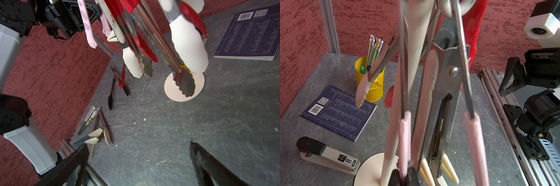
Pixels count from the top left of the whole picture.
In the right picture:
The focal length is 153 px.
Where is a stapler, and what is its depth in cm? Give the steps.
Location: (328, 156)
Edges: (296, 145), (358, 167)
Size in pixels = √((358 − 296)² + (167 − 145)²) = 66 px
Real size ≈ 14.7 cm
Distance = focal length × real size ÷ size in pixels = 153 × 14.7 ÷ 66 = 34.1 cm
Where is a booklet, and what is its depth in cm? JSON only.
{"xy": [340, 112], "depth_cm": 47.7}
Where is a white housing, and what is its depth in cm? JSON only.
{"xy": [550, 27], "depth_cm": 22.3}
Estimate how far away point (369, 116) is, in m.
0.480
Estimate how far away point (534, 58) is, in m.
0.295
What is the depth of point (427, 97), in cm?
10.5
